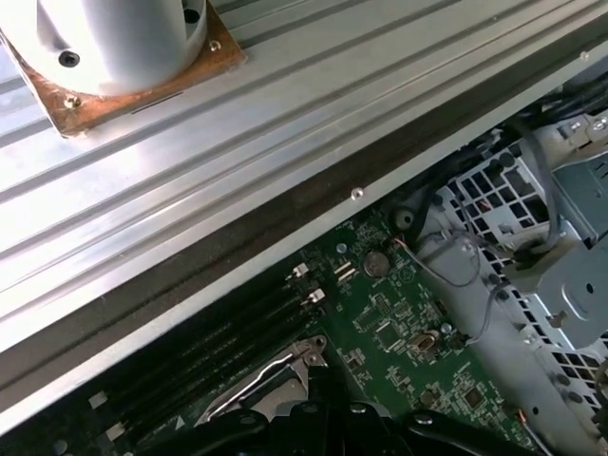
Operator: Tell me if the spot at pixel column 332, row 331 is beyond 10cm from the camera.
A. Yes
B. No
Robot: A. Yes
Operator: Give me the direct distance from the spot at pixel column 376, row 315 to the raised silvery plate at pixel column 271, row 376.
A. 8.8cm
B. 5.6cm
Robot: A. 8.8cm
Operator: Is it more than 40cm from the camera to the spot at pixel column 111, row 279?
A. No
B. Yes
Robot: A. No
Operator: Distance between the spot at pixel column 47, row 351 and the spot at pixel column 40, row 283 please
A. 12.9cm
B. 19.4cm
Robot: B. 19.4cm
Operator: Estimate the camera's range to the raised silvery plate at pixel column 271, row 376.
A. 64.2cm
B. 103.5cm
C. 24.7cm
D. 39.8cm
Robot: C. 24.7cm
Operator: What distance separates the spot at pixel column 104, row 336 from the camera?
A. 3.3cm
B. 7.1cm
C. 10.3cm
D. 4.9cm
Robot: C. 10.3cm
